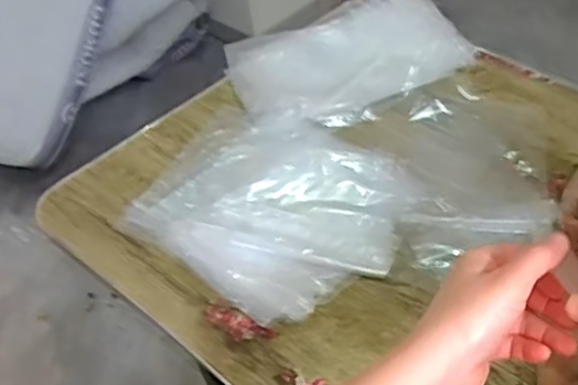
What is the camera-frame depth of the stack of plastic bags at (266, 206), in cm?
68.6
